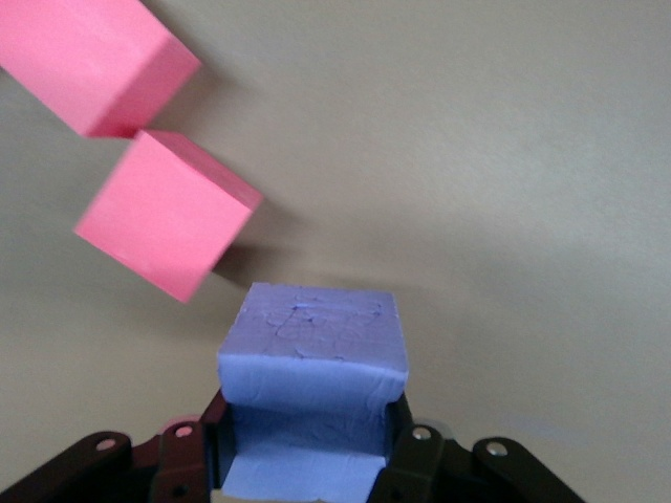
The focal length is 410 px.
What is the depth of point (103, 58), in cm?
17.2
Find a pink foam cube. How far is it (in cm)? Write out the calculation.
Location: (171, 206)
Opposite edges: (112, 172), (223, 250)
Size in pixels = √((223 - 112)² + (250 - 172)²) = 136 px
Actual size ≈ 6.1 cm
Depth = focal length × actual size / size in pixels = 410 × 6.1 / 136 = 18.4 cm
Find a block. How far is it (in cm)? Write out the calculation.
Location: (312, 362)
Opposite edges: (223, 389), (397, 398)
Size in pixels = √((397 - 223)² + (398 - 389)²) = 174 px
Actual size ≈ 5.7 cm
Depth = focal length × actual size / size in pixels = 410 × 5.7 / 174 = 13.4 cm
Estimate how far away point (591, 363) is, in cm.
30.4
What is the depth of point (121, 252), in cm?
19.4
